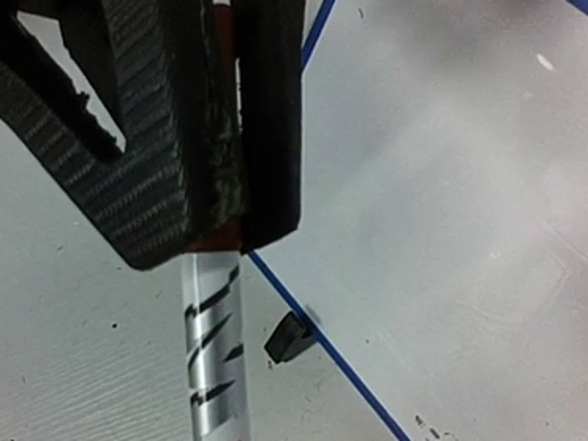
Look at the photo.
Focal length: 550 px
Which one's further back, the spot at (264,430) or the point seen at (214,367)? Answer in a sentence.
The spot at (264,430), it's more distant.

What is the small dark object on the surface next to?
It is next to a blue line on the surface.

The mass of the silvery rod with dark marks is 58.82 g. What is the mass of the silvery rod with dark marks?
58.82 g

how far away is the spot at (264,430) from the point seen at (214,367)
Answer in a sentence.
My estimate is 22.6cm.

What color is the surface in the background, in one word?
White

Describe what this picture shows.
A black gripper holds a silvery rod with dark slanted marks above a pale surface that has blue lines and a small dark object on it.

